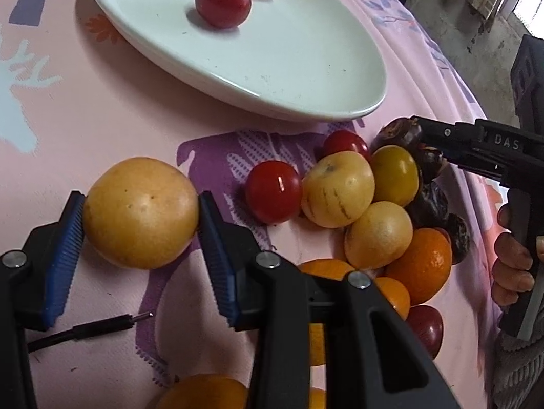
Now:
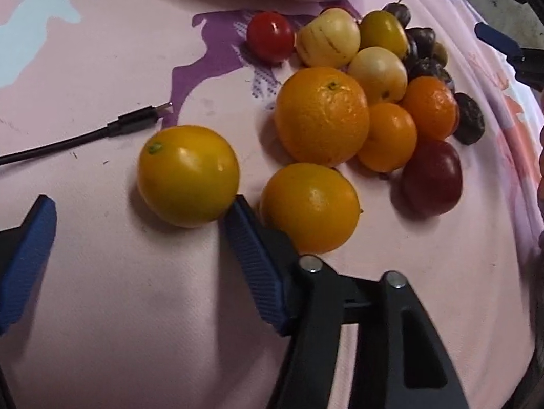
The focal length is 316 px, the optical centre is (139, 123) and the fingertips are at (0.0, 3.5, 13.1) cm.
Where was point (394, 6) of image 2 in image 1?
[404, 125]
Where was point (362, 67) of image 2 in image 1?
[370, 230]
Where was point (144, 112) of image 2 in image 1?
[118, 321]
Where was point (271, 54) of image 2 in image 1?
[273, 219]
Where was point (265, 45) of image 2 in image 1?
[267, 208]
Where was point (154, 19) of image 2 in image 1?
[130, 149]
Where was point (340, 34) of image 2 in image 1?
[355, 198]
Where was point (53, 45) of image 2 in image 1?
[0, 193]
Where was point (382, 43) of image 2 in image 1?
[394, 196]
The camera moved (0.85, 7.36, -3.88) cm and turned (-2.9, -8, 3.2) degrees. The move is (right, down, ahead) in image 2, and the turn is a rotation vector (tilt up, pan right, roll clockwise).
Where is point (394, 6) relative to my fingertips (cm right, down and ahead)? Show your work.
Match in image 1: (404, 125)
Lens distortion: significant, but it mostly cancels in the depth
Corrected for the turn = (404, 125) rotated by (2.9, 8, -3.2) degrees = (490, 90)
Parallax in x = 490 - 394 = 96 px
Pixels from centre = 490 - 139 = 351 px
Depth = (focal length * move right - pixels from centre * move ahead) / parallax = (316 * 0.85 - 351 * (-3.88)) / 96 = (268.6 - (-1361.88)) / 96 = 1630.48 / 96 = 17.0 cm
Right of the camera: about 19.4 cm
Down from the camera: about -8.8 cm
Offset = (right, down, depth) - fingertips = (19.4, -8.8, 17.0) - (0.0, 3.5, 13.1) = (19.4, -12.3, 3.9) cm
Is that point where the fingertips would close? no
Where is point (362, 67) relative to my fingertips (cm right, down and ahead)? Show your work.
Match in image 1: (370, 230)
Lens distortion: too large to triangulate
Depth by eye: about 14.1 cm
Right of the camera: about 12.4 cm
Down from the camera: about -3.1 cm
Offset = (right, down, depth) - fingertips = (12.4, -3.1, 14.1) - (0.0, 3.5, 13.1) = (12.4, -6.6, 1.0) cm
Is that point where the fingertips would close? no
